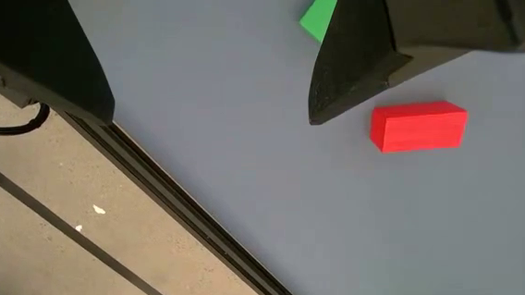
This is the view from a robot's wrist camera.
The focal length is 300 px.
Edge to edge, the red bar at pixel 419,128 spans 3.8 centimeters.
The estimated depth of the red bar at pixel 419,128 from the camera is 22.9 centimeters.
